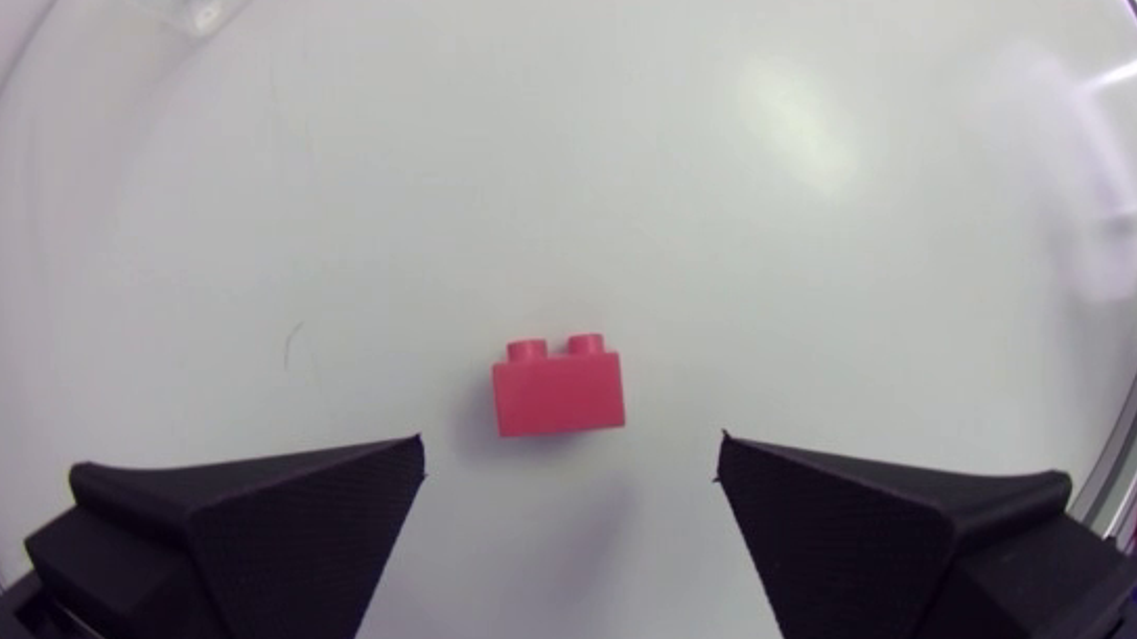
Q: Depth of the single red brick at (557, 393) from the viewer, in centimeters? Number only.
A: 11.3
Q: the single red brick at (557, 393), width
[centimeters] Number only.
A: 2.0
